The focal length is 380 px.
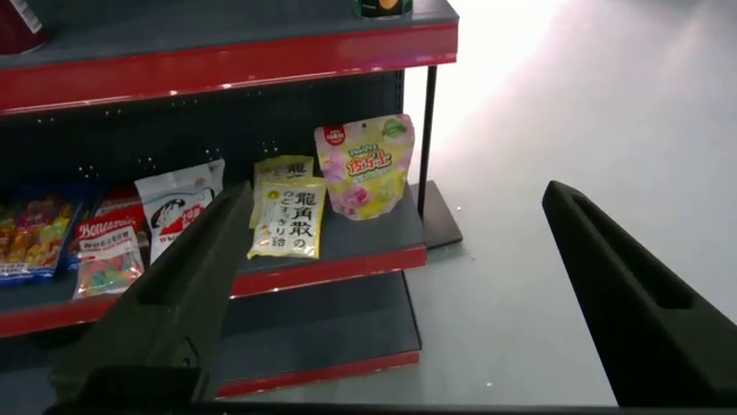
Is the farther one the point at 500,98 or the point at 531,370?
the point at 500,98

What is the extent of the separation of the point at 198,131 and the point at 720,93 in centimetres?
239.6

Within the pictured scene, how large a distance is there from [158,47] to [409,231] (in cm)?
51.4

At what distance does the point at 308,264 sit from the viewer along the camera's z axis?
698mm

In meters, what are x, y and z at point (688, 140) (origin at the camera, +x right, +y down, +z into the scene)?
(1.442, -0.320, 1.721)

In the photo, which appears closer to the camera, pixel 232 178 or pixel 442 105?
pixel 232 178

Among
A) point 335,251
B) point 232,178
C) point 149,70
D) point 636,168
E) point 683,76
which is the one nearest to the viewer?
point 149,70

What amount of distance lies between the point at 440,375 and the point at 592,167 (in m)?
1.128

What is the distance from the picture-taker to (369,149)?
2.169 feet

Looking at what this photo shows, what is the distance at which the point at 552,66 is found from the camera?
1989mm

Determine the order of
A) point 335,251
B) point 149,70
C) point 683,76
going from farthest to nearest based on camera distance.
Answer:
1. point 683,76
2. point 335,251
3. point 149,70

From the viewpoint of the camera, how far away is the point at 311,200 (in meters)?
0.773

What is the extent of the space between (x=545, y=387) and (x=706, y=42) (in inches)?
87.97

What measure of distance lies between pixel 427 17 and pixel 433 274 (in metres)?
0.976

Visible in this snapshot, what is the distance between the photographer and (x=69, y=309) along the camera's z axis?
0.669 meters

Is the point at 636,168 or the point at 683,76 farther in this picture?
the point at 683,76

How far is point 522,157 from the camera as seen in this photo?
5.375ft

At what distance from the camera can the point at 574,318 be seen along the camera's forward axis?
46.72 inches

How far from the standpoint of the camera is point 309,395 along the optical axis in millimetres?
1038

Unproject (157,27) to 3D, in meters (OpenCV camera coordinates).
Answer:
(-0.226, -0.196, 0.402)

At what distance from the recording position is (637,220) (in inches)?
58.31

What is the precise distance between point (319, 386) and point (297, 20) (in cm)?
95.8

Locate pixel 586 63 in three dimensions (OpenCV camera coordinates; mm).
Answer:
(1149, -775, 2001)
